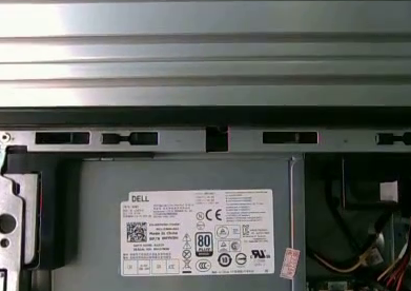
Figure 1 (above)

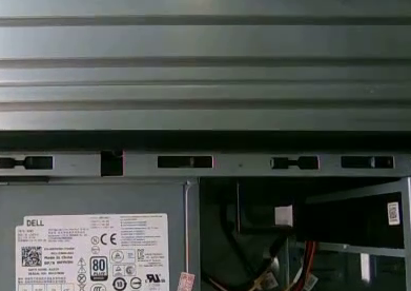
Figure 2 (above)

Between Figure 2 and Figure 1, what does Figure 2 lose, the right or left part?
left
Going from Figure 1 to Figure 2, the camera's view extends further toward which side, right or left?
right
